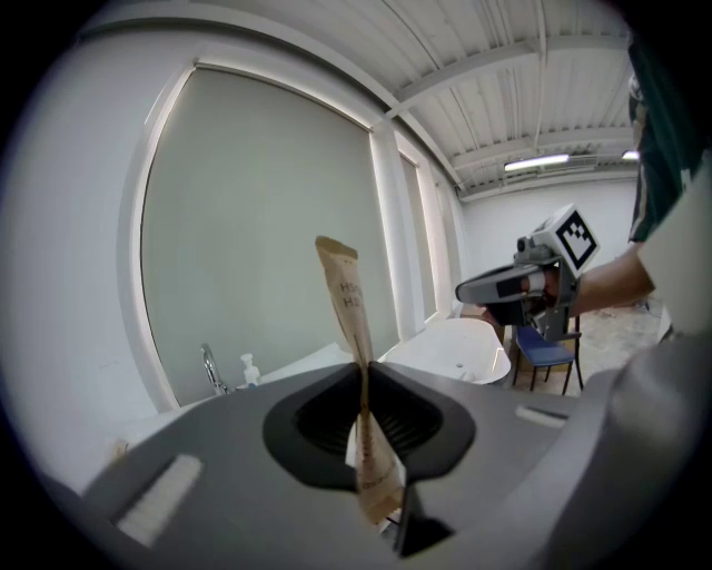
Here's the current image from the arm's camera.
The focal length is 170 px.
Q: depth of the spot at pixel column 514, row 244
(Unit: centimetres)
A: Roughly 284.1 centimetres.
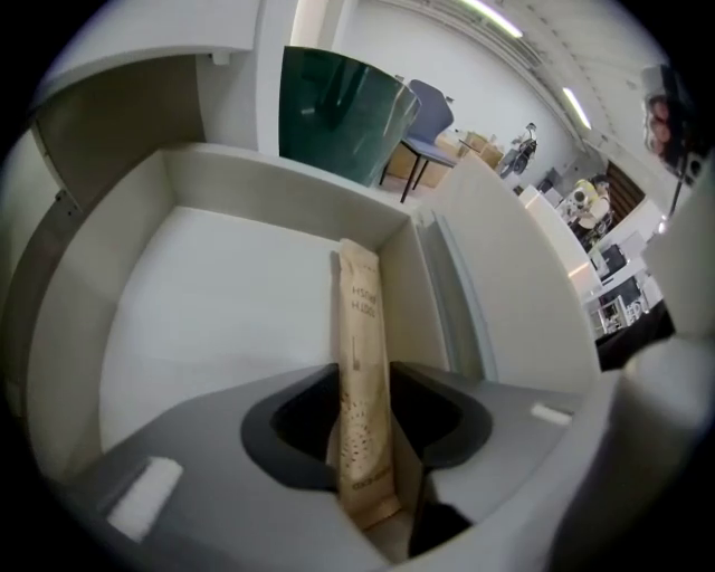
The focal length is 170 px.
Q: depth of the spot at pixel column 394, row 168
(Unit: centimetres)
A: Roughly 127.1 centimetres.
